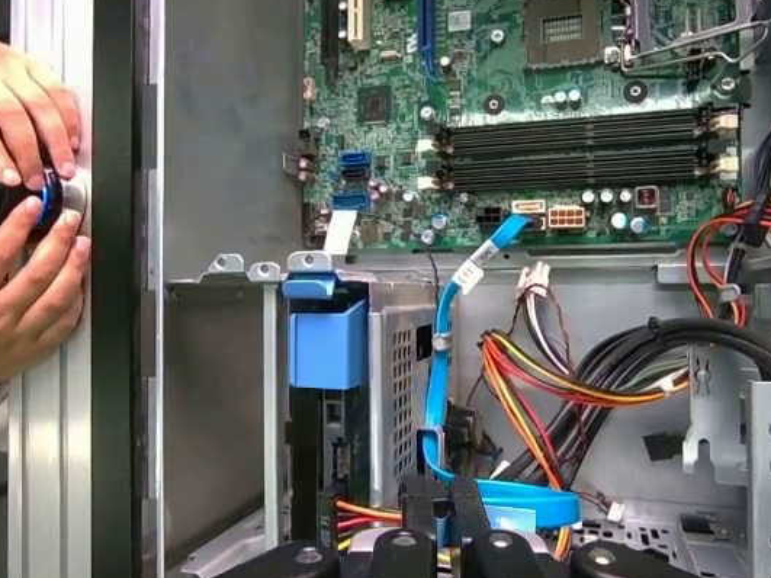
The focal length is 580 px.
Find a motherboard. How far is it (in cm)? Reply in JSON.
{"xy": [476, 90], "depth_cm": 32.7}
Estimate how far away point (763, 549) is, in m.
0.154
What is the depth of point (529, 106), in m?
0.318
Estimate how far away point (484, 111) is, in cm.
32.5
